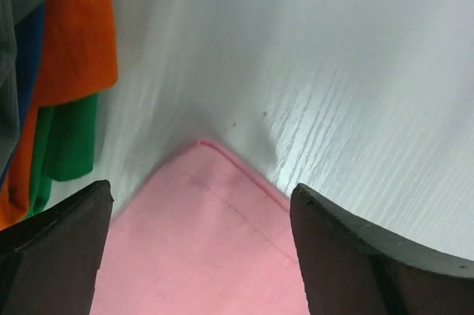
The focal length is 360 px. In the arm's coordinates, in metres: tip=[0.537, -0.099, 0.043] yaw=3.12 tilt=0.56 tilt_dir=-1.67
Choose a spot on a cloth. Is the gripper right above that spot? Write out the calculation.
Cloth: pixel (199, 286)
Where the gripper would land: (195, 176)
Error right in the image ≈ 0.002 m
Error up in the image ≈ -0.064 m
Image right, in the arm's axes = (cos(yaw), sin(yaw)) = (cos(3.12), sin(3.12)) = (-1.000, 0.022)
Image up, in the arm's axes = (-sin(yaw), cos(yaw)) = (-0.022, -1.000)
Move = error right × image right + error up × image up = 0.002 × (-1.000, 0.022) + (-0.064) × (-0.022, -1.000) = (-0.001, 0.064) m
New position = tip + move = (0.537, -0.099) + (-0.001, 0.064) = (0.536, -0.035) m
Distance to move = √((-0.001)² + 0.064²) = 0.064 m
Lined up (within 0.02 m)? 0.064 ≥ 0.02, so no
